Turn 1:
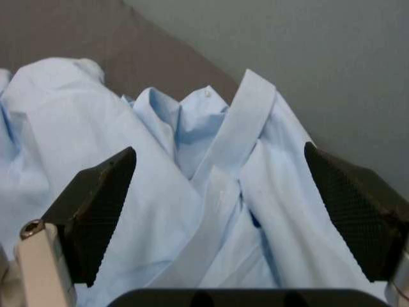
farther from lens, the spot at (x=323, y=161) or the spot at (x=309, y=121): the spot at (x=309, y=121)
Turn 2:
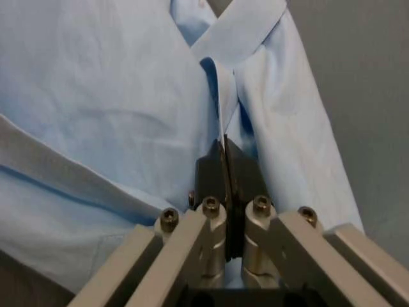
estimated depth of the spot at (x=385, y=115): 16.2 in
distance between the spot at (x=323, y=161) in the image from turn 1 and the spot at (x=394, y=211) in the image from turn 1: 1.4 in
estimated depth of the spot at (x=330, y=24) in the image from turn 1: 15.3 in
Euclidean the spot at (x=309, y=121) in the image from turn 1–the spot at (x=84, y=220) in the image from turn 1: 19.4 in
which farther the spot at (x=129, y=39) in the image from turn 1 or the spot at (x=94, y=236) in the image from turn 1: the spot at (x=129, y=39) in the image from turn 1
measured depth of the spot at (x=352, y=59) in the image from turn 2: 15.9 in
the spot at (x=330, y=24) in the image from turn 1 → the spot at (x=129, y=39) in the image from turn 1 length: 16.1 in
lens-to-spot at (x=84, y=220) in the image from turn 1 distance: 2.9 in
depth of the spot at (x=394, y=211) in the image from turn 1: 2.8 in
